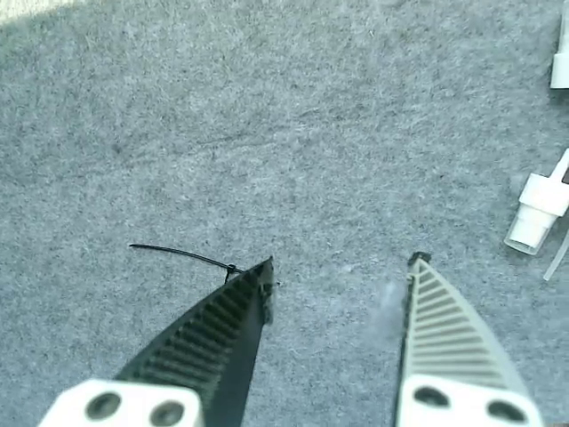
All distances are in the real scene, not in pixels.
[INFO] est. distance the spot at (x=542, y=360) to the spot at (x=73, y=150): 331 mm
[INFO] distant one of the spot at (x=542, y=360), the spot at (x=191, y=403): The spot at (x=542, y=360)
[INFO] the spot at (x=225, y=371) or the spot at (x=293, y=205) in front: The spot at (x=225, y=371)
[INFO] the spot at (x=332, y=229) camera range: 251 mm
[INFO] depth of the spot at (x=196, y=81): 248 mm
